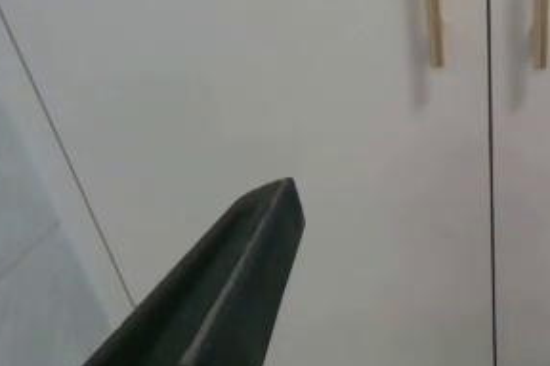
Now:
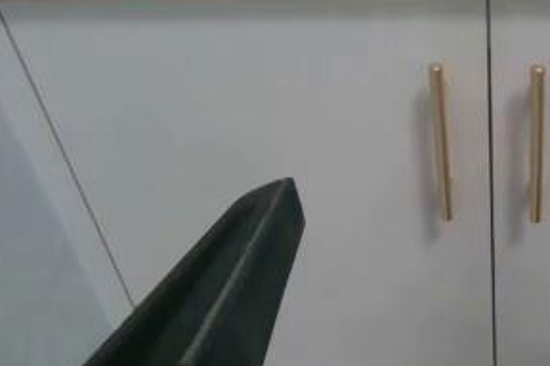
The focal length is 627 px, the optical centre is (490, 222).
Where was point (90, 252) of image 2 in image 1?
[37, 125]
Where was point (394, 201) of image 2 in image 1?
[378, 53]
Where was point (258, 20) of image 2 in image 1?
out of view
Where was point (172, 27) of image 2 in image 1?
out of view
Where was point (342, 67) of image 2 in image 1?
out of view
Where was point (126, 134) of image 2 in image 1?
out of view
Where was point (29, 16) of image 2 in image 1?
out of view
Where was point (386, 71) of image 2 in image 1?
out of view
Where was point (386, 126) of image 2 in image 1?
out of view
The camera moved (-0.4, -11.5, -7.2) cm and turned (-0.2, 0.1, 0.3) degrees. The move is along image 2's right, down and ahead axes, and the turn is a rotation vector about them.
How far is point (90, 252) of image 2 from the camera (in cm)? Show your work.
Same point in image 1: (37, 125)
Lens distortion: too large to triangulate
Depth ≈ 60.9 cm
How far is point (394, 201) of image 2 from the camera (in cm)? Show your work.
Same point in image 1: (378, 53)
Lens distortion: small
Without the rotation = (378, 53) rotated by (0.2, -0.1, -0.3) degrees = (376, 51)
Shift in y = 51 - 201 = -150 px
Pixels from centre = 51 - 222 = -171 px
Depth = (focal length · move down - pixels from centre · move ahead) / shift = (627 · (-11.5) - (-171) · (-7.2)) / (-150) = (-7210.5 - 1231.2) / (-150) = -8441.7 / (-150) = 56.3 cm
